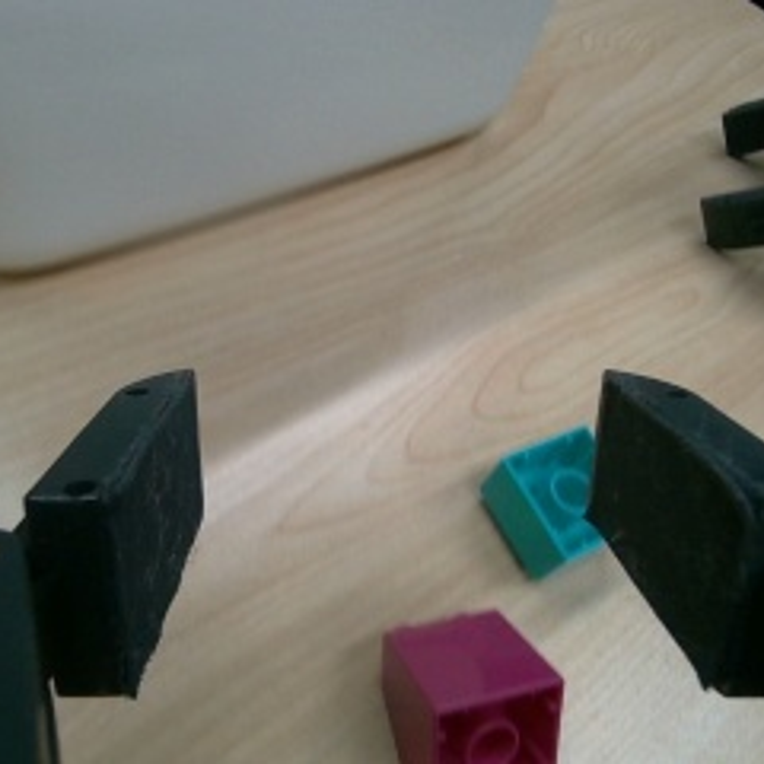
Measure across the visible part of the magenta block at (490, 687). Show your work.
Real size ~ 4.1 cm
Edge pixels: (383, 687), (561, 687)
Size in the image = 561 - 383 = 178 px
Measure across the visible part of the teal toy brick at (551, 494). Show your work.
Real size ~ 3.1 cm
Edge pixels: (528, 449), (583, 553)
Size in the image = sqrt((583 - 528)**2 + (553 - 449)**2) = 118 px
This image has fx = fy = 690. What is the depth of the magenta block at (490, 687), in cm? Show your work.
Depth = focal length * real size / size in the image = 690 * 4.1 / 178 = 15.9 cm
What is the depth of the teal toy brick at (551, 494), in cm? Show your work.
Depth = focal length * real size / size in the image = 690 * 3.1 / 118 = 18.1 cm
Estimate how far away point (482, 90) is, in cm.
27.0
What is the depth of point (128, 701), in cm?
15.8
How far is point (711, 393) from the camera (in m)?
0.25
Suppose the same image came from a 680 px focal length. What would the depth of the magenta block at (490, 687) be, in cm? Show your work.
Depth = focal length * real size / size in the image = 680 * 4.1 / 178 = 15.7 cm
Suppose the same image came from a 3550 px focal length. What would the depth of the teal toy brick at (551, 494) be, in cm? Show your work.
Depth = focal length * real size / size in the image = 3550 * 3.1 / 118 = 93.3 cm
